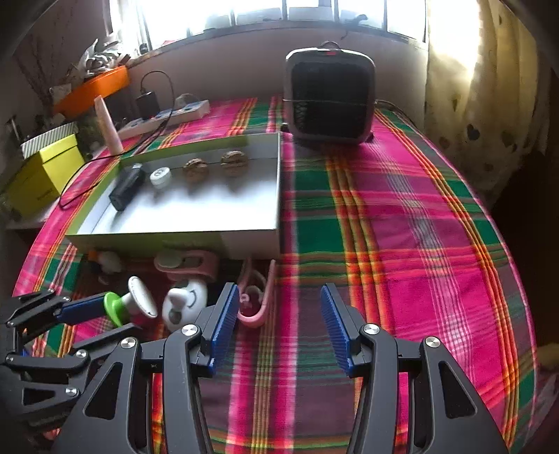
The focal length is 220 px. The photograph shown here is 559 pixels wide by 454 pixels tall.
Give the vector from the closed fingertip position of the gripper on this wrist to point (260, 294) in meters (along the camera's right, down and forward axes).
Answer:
(-0.013, 0.005, 0.012)

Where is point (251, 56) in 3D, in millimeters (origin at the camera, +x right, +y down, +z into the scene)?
(-69, -473, 424)

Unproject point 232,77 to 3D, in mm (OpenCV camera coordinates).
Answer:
(-125, -434, 470)

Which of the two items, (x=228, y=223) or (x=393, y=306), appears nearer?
(x=393, y=306)

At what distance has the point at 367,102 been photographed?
0.679ft

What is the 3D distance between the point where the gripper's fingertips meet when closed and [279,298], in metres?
0.015

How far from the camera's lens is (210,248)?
149 mm

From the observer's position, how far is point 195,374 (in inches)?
2.40

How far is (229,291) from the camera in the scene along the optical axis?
10.7cm

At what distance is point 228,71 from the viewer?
45.4 cm

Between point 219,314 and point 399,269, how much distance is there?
0.135 meters

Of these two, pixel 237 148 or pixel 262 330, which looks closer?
pixel 262 330

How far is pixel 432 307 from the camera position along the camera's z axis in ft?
0.404

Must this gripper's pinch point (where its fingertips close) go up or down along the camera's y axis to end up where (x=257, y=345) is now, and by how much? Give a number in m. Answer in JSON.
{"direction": "down", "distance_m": 0.034}

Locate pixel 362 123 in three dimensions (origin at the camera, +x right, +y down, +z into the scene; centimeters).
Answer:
(10.6, -13.9, 22.9)

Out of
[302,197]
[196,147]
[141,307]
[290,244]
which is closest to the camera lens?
[141,307]

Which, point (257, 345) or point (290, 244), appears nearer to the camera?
point (257, 345)

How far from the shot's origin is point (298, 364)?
11.4 cm

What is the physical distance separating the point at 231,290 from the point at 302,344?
0.057 metres

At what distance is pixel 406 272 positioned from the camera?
0.473 ft

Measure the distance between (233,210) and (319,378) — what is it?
0.157 meters

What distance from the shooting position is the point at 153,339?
124mm

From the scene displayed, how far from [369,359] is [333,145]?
265 millimetres

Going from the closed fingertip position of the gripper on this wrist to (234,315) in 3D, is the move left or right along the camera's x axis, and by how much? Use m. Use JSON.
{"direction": "left", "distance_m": 0.023}

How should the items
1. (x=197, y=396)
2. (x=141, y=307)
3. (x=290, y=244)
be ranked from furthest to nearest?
(x=290, y=244)
(x=141, y=307)
(x=197, y=396)

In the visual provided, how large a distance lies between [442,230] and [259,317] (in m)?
0.186

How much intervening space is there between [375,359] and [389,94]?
665 millimetres
